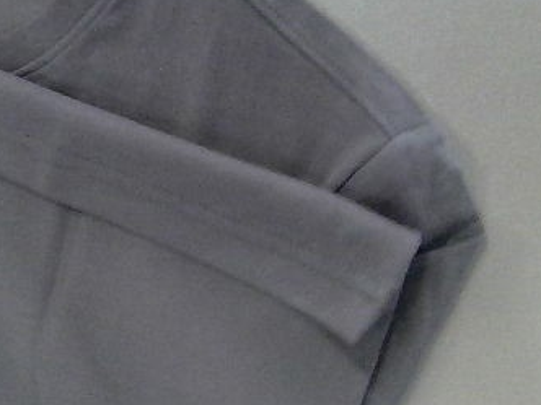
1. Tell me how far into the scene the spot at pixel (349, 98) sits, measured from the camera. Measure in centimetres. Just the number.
28.2
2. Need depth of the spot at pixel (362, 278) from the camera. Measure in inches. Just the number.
11.0
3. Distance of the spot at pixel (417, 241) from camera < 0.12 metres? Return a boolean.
false
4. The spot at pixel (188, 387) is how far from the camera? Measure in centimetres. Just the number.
29.3
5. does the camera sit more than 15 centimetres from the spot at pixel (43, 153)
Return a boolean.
true
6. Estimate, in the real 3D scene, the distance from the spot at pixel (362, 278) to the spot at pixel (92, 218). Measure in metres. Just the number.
0.110
